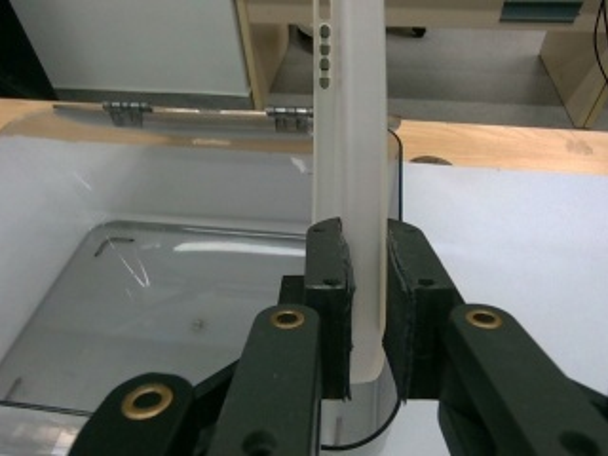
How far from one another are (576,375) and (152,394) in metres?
0.248

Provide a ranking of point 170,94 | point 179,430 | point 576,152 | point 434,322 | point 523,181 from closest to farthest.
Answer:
point 179,430
point 434,322
point 523,181
point 576,152
point 170,94

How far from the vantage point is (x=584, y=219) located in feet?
0.985

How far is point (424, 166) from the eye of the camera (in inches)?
13.90

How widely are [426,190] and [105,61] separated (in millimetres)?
1473

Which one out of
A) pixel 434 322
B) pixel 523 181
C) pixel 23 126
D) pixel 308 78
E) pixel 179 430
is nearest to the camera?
pixel 179 430

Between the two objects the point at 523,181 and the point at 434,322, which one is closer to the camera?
the point at 434,322

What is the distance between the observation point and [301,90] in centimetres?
163.9

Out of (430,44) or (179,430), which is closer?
(179,430)

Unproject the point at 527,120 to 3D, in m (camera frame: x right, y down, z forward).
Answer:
(0.780, -0.375, 1.393)

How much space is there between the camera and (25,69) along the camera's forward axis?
1.266 meters

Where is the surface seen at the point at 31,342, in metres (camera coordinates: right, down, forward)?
(-0.168, 0.071, 0.263)

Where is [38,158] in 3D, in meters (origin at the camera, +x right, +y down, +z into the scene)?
(-0.167, -0.044, 0.268)

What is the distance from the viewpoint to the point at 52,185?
283mm

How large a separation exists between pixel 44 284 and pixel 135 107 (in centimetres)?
13.8

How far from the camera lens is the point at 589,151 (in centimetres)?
38.5

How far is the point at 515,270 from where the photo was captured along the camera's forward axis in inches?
10.78

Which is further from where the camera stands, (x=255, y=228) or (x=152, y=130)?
(x=255, y=228)

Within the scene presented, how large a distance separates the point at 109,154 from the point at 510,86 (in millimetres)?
1633

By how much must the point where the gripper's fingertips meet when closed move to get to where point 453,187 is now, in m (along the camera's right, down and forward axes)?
(0.108, -0.040, 0.221)

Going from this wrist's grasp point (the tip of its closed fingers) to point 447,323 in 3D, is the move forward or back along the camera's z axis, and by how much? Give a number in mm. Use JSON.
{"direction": "back", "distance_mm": 41}

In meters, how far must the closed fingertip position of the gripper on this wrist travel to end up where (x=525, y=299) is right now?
0.199

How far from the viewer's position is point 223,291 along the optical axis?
0.914 ft

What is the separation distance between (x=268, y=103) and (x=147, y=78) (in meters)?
0.436

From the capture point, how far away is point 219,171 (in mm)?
283

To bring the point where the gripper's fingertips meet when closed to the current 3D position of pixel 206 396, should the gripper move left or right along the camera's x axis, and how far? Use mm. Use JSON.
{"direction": "left", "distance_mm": 30}

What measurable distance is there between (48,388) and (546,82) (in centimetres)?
181.4
